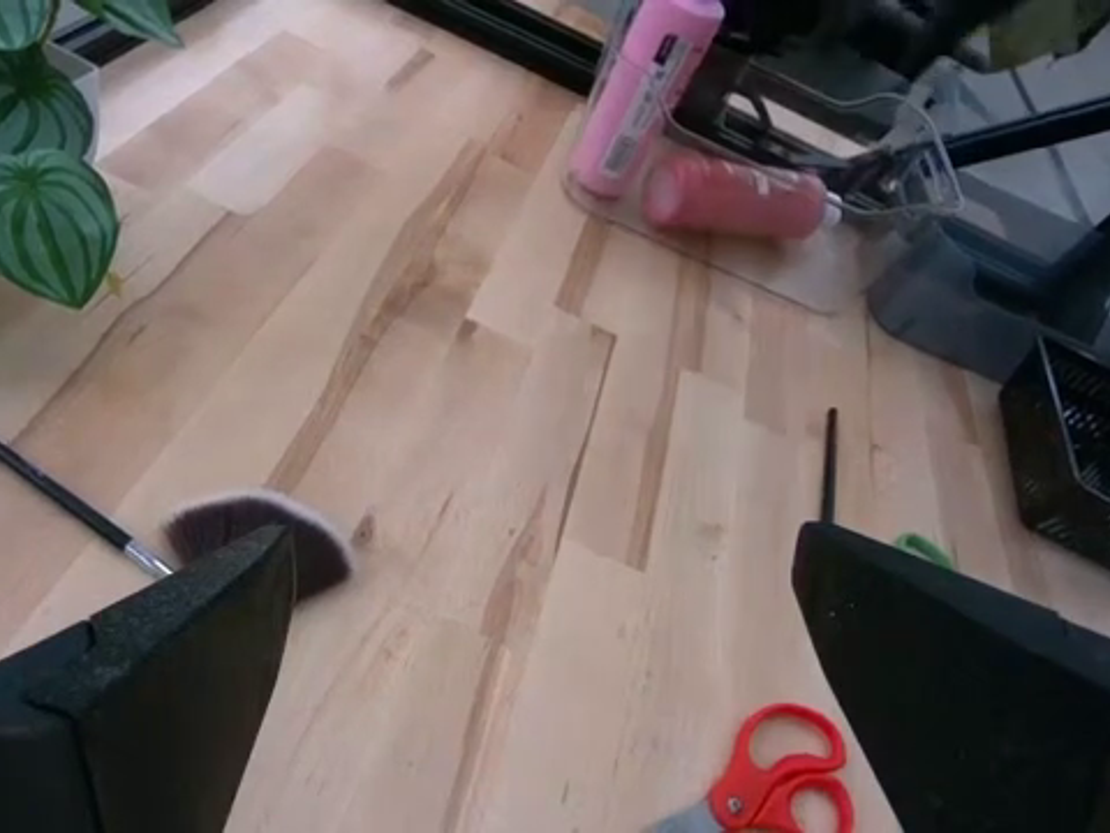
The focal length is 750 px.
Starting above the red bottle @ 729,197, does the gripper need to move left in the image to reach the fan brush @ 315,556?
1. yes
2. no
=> 1. yes
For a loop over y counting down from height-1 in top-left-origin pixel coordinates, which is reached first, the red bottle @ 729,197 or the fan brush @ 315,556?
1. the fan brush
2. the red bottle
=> 1. the fan brush
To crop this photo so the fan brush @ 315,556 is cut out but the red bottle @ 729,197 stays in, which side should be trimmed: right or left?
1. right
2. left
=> 2. left
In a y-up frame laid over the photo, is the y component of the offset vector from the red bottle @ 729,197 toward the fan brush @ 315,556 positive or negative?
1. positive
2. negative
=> 2. negative
